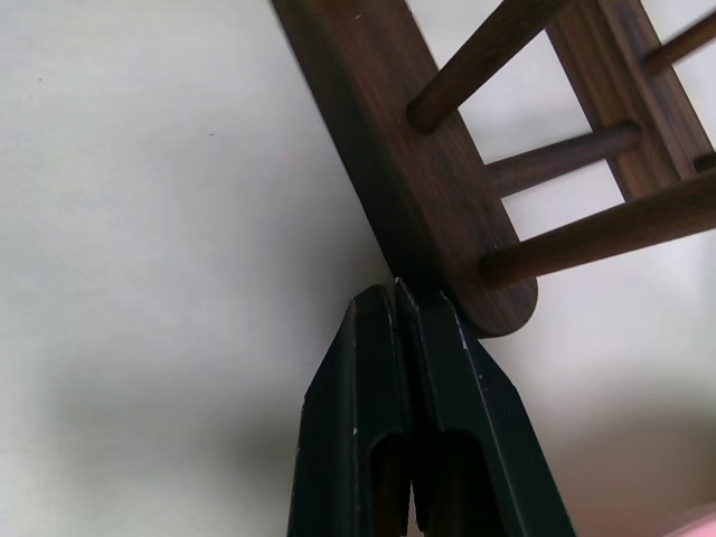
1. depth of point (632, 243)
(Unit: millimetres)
67 millimetres
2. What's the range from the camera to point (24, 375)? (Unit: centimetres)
8.0 centimetres
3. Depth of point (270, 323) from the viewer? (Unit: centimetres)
9.6 centimetres
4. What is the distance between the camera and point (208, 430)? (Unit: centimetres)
8.7 centimetres
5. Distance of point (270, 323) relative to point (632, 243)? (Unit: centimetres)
7.0 centimetres
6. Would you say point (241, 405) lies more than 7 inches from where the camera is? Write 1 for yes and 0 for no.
0
